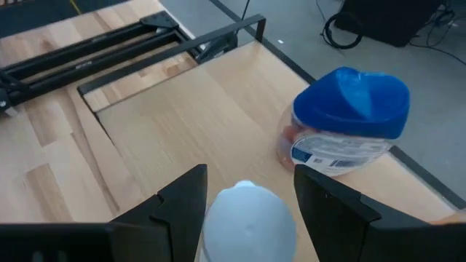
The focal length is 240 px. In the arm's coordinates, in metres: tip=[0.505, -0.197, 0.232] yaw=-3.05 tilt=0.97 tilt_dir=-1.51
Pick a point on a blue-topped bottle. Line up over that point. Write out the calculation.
Blue-topped bottle: pixel (349, 116)
Spot straight below the gripper: (239, 220)
Error right in the image ≈ 0.054 m
Error up in the image ≈ 0.034 m
Image right, in the arm's axes = (cos(yaw), sin(yaw)) = (cos(-3.05), sin(-3.05)) = (-0.996, -0.091)
Image up, in the arm's axes = (-sin(yaw), cos(yaw)) = (0.091, -0.996)
Move = error right * image right + error up * image up = 0.054 * (-0.996, -0.091) + 0.034 * (0.091, -0.996) = (-0.051, -0.039) m
Goal = tip + move = (0.505, -0.197) + (-0.051, -0.039) = (0.454, -0.236) m
Distance to move = sqrt((-0.051)^2 + (-0.039)^2) = 0.064 m
Lined up already (within 0.02 m)? 0.064 >= 0.02, so no
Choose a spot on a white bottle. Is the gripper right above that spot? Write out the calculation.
White bottle: pixel (247, 217)
Spot straight below the gripper: (239, 220)
Error right in the image ≈ -0.005 m (measured parallel to the ground, though from here the point appears right of the landing spot)
Error up in the image ≈ -0.024 m
Image right, in the arm's axes = (cos(yaw), sin(yaw)) = (cos(-3.05), sin(-3.05)) = (-0.996, -0.091)
Image up, in the arm's axes = (-sin(yaw), cos(yaw)) = (0.091, -0.996)
Move = error right * image right + error up * image up = -0.005 * (-0.996, -0.091) + (-0.024) * (0.091, -0.996) = (0.003, 0.024) m
Goal = tip + move = (0.505, -0.197) + (0.003, 0.024) = (0.508, -0.173) m
Distance to move = sqrt(0.003^2 + 0.024^2) = 0.024 m
Lined up (within 0.02 m)? 0.024 >= 0.02, so no
